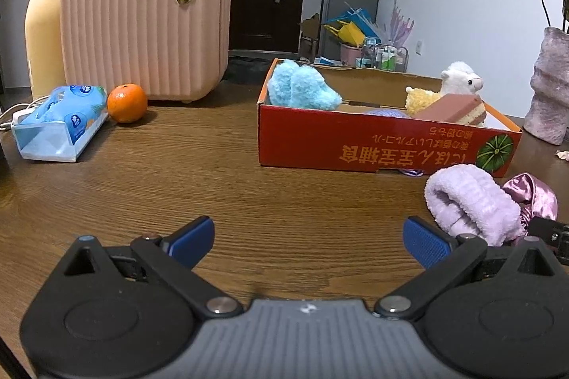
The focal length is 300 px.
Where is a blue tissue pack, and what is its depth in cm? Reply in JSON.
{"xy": [61, 127], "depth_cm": 24.8}
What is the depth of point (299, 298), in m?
0.18
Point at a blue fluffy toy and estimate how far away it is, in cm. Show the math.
Location: (294, 85)
Opposite edges: (302, 108), (307, 65)
Apparent size = √((307 − 302)² + (108 − 65)²) = 43 px
Physical size ≈ 4.3 cm
Depth = focal length × physical size / apparent size = 300 × 4.3 / 43 = 30.0 cm
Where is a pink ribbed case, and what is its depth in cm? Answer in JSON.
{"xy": [127, 28], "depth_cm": 36.6}
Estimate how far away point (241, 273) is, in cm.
19.2
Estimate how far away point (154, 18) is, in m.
0.36
